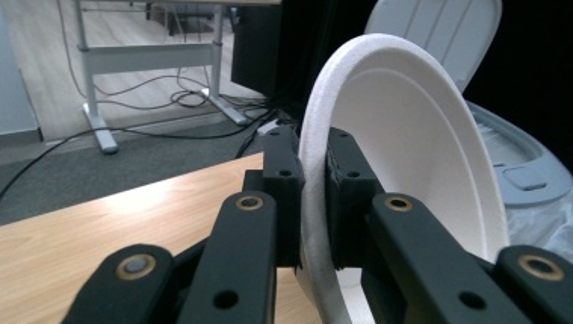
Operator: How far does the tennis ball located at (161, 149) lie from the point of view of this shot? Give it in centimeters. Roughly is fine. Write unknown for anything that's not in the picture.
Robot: unknown
Operator: Find the distance between point (486, 164) and the camera. Give it in centimeters. Roughly is fine.
Robot: Looking through the camera, point (486, 164) is about 19 cm away.
Operator: Give a pixel on a bowl, and its distance along the optical axis in centimeters. Write unknown for anything that's not in the picture.
Robot: (408, 143), 20 cm
